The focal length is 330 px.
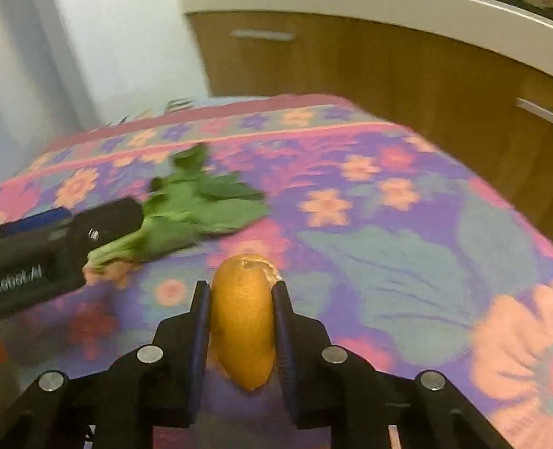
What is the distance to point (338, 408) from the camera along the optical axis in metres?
0.065

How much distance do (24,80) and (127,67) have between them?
1.290 feet

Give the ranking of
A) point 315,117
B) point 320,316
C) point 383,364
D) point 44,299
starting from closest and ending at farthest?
point 44,299 < point 383,364 < point 320,316 < point 315,117

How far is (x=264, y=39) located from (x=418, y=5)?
28.8 centimetres

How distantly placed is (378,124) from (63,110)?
88.8 centimetres

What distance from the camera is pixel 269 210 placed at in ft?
0.677

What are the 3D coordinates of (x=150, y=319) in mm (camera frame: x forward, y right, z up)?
(162, -67, -52)

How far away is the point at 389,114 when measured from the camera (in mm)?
423

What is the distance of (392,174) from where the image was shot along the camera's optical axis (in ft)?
0.705

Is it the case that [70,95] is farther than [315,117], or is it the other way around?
[70,95]

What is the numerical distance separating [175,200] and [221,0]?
489 mm

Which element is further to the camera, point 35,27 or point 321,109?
point 35,27

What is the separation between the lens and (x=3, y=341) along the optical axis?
0.153m

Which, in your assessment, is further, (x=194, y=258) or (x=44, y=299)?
(x=194, y=258)

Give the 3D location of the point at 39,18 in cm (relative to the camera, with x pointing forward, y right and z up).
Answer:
(55.6, -60.9, 54.6)

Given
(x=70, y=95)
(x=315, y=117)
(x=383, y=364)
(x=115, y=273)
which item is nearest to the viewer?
(x=383, y=364)

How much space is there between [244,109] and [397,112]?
23.0 cm

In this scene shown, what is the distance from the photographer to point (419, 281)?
15.7 cm

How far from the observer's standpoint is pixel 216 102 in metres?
0.331

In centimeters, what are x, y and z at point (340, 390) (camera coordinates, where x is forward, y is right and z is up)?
(7.0, 1.6, -4.0)

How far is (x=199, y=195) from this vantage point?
190mm

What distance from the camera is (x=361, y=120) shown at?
0.266 meters
